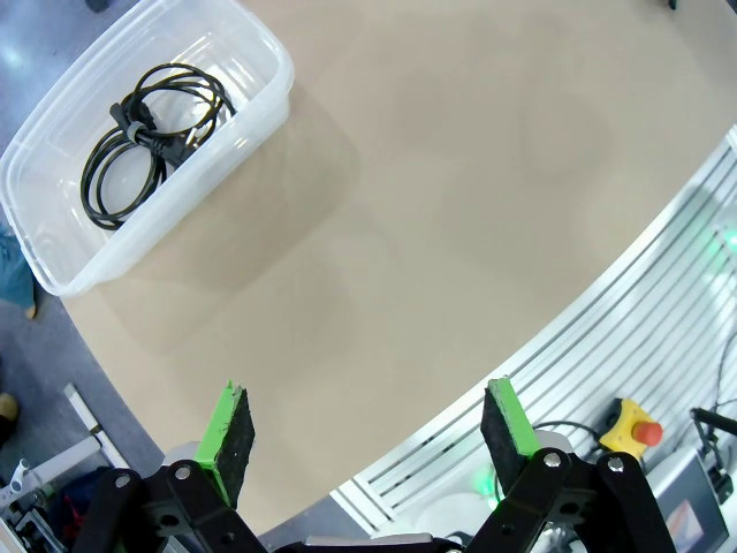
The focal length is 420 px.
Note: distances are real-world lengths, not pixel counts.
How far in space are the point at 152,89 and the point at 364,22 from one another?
261 mm

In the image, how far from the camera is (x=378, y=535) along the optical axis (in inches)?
23.45

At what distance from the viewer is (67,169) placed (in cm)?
41.9

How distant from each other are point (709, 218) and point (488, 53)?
0.527m

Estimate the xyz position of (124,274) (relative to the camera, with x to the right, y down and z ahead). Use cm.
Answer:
(-29.1, -1.1, 44.0)

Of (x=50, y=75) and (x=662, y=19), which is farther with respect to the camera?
(x=50, y=75)

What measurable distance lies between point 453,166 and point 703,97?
17.16 inches

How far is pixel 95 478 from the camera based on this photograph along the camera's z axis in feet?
4.042

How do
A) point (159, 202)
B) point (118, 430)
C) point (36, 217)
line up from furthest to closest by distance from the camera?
point (118, 430), point (36, 217), point (159, 202)

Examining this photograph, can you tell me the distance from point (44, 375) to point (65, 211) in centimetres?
138.1

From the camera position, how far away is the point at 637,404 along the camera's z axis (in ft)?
1.789

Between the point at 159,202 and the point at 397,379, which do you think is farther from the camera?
the point at 397,379

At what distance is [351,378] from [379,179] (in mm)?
217

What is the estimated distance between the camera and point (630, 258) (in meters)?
0.578

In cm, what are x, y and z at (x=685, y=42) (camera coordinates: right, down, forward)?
(49.6, -37.9, 43.2)

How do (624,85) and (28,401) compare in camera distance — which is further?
(28,401)

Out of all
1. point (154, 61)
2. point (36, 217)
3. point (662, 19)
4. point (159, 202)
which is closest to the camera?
point (159, 202)

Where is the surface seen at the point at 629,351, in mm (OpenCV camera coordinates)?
(425, 110, 584)

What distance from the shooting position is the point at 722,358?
58.2 centimetres

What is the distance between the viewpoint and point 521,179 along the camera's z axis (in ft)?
1.437

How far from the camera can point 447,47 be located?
437mm

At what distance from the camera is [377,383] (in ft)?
1.452

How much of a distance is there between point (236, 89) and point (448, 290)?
33.4 cm
